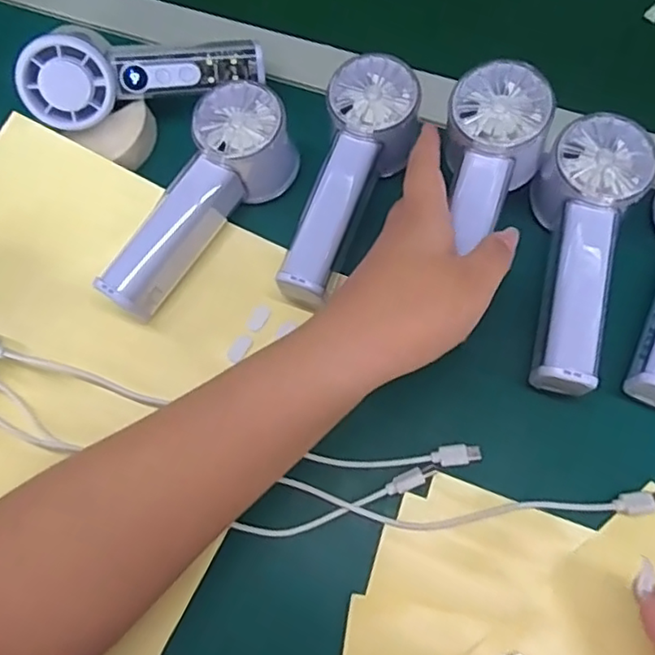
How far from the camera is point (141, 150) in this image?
409mm

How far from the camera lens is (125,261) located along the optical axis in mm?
347

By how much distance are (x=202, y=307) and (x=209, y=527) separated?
15.0cm

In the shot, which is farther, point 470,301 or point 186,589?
point 186,589

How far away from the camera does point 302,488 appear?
1.109 ft

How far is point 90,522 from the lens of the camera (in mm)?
276

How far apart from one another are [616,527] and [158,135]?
0.37m

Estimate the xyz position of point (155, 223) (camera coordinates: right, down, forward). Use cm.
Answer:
(-10.0, -6.2, 35.3)

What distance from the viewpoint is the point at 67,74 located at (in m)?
0.37

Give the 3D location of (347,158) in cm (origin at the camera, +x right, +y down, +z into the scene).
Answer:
(1.1, -10.2, 35.9)

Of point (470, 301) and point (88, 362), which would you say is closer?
point (470, 301)

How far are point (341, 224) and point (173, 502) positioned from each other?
0.17 m

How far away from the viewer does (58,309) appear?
40.1cm

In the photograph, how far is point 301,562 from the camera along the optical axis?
328mm

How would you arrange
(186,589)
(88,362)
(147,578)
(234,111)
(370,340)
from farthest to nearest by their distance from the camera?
(88,362) → (234,111) → (186,589) → (147,578) → (370,340)

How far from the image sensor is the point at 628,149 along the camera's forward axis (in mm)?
335

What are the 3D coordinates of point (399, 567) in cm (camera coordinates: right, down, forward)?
(3.6, 11.8, 32.1)

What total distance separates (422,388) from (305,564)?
11.6cm

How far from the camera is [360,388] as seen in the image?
282 millimetres

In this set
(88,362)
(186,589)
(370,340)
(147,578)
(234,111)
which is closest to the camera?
(370,340)

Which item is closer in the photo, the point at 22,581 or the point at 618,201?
the point at 22,581

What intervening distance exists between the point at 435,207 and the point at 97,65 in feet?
0.77

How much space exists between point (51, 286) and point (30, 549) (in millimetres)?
187
